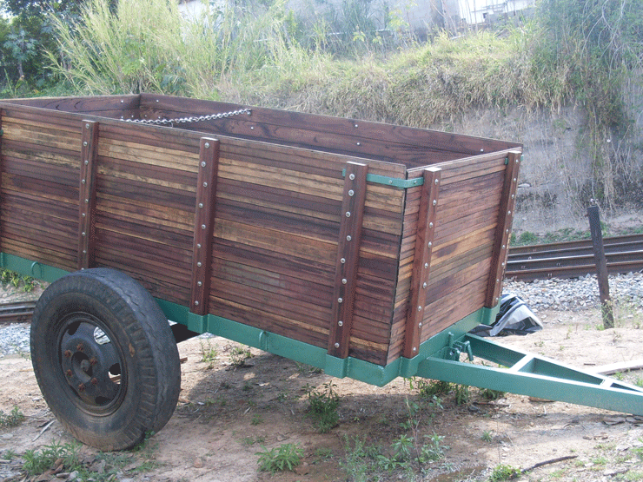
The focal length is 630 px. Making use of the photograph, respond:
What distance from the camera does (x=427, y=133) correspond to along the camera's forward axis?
4.68m

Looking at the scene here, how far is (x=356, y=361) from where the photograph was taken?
333 centimetres

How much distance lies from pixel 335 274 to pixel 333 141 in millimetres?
2220

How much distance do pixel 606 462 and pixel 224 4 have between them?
15053 millimetres

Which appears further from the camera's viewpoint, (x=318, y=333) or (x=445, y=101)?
(x=445, y=101)

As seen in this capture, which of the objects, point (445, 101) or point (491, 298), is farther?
point (445, 101)

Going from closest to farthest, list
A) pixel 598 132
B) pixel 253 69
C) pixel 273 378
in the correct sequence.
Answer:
pixel 273 378 < pixel 598 132 < pixel 253 69

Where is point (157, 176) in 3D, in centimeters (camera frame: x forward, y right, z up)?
(395, -102, 40)

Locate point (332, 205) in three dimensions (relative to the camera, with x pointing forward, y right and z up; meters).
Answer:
(3.31, 0.06, 0.19)

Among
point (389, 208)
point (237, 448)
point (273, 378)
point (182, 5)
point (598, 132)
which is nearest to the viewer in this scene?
point (389, 208)

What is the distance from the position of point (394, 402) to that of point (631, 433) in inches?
63.9

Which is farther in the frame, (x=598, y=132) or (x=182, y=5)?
(x=182, y=5)

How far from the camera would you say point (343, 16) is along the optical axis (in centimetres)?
1786

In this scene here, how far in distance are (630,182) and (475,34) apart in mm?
4944

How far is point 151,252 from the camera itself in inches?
160

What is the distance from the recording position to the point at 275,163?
350 cm

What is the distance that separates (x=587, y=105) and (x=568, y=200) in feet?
5.98

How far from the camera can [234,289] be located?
3.77m

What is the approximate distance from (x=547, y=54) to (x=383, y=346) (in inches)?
414

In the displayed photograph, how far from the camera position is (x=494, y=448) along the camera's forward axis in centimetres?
374

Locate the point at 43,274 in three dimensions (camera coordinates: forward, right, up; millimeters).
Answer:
(4640, -2030, -249)

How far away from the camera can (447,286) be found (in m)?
3.66

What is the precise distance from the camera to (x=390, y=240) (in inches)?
124
